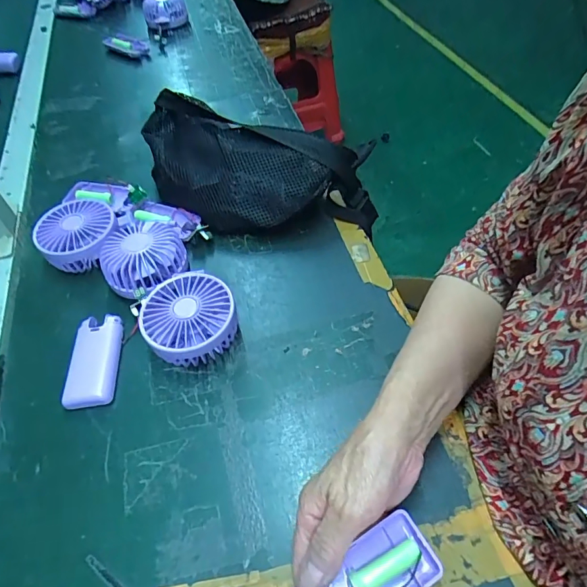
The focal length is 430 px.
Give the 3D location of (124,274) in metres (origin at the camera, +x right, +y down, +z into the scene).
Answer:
(-0.174, -0.019, 0.438)

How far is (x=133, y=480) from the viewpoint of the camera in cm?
34.4

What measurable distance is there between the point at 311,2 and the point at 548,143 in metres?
1.69

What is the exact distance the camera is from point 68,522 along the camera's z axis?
32.9 cm

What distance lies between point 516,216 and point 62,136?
0.65 m

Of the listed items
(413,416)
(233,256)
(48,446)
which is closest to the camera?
(413,416)

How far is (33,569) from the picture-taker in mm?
311

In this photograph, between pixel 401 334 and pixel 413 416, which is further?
pixel 401 334

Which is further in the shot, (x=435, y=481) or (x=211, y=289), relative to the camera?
(x=211, y=289)

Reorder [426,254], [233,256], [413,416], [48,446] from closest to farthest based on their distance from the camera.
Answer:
[413,416]
[48,446]
[233,256]
[426,254]

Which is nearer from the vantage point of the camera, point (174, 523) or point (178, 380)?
point (174, 523)

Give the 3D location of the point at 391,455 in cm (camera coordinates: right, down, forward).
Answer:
(6.2, 10.2, 26.9)

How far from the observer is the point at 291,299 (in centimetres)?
44.7

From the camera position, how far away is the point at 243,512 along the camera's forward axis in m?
0.32

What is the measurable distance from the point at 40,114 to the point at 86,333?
492 millimetres

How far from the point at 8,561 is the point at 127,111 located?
620mm

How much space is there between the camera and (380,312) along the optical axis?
42.8 cm

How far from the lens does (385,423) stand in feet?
0.92

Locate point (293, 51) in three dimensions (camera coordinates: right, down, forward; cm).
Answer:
(-0.1, -99.2, 174.8)

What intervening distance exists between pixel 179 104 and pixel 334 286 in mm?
308

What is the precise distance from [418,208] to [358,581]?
1.59m

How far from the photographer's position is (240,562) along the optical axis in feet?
1.00

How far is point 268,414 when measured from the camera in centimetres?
37.0
